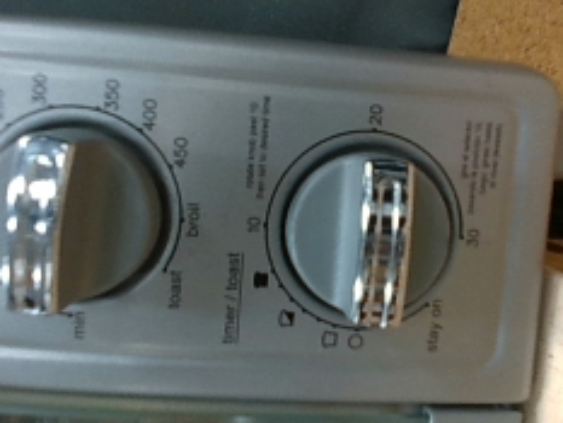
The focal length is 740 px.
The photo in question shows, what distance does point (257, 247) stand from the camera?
0.159 meters

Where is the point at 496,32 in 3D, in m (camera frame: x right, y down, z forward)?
(0.104, -0.087, 0.357)

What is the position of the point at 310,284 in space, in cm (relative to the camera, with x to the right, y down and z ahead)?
(0.6, 1.5, 15.6)

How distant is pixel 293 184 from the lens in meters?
0.159

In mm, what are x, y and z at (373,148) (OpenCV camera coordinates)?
(20, -14, 159)

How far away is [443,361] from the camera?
16.5cm

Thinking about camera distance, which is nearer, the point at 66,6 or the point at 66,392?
the point at 66,392

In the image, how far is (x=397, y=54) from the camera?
160 mm

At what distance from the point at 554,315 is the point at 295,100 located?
7.7 cm

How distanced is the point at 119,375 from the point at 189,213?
0.126 ft

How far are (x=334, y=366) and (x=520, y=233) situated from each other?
0.052 m

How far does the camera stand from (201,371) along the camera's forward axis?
0.162 metres

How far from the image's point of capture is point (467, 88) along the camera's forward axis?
0.159 meters

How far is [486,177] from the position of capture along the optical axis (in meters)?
0.162

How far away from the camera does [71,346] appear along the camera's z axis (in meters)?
0.161

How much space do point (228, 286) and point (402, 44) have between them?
302 mm

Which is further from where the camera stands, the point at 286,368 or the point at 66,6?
the point at 66,6

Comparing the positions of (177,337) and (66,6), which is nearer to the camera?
(177,337)

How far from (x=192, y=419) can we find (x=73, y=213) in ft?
0.185

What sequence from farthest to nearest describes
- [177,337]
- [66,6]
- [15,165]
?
[66,6] > [177,337] > [15,165]

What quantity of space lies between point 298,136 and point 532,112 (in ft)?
0.173

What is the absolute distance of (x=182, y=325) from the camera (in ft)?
0.526

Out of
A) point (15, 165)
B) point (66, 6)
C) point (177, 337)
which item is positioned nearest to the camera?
point (15, 165)
